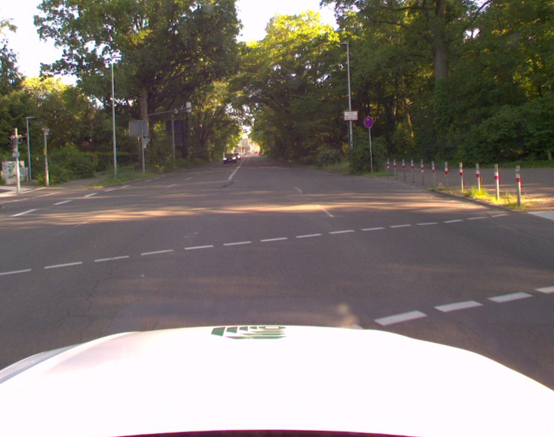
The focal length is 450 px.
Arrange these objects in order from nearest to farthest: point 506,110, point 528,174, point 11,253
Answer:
1. point 11,253
2. point 528,174
3. point 506,110

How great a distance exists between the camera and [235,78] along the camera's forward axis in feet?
177

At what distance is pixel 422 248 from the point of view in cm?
740

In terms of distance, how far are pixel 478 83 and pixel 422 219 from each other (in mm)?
22195

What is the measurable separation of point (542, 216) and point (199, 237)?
7.17 meters

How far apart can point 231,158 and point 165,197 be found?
50410mm

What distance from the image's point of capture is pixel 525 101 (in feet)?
103

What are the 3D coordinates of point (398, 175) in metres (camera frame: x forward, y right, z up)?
(23.96, 6.15, 2.27)

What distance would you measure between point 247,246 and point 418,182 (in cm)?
1328

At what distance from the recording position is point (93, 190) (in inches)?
944

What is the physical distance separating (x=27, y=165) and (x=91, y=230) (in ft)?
85.9

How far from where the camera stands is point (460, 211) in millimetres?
11443

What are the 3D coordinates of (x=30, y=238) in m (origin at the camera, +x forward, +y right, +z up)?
(9.57, -5.33, -0.41)

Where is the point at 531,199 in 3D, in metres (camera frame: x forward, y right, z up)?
(12.76, 6.73, 0.56)

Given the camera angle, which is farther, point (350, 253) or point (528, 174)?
point (528, 174)

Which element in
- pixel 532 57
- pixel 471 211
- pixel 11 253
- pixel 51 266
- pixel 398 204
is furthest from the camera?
pixel 532 57

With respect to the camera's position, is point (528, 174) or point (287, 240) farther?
point (528, 174)

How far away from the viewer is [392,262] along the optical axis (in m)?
6.48

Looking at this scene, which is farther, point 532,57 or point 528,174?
point 532,57

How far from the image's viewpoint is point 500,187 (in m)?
15.7

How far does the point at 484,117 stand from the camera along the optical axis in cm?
3114

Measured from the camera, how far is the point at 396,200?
14005mm

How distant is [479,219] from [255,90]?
144 ft
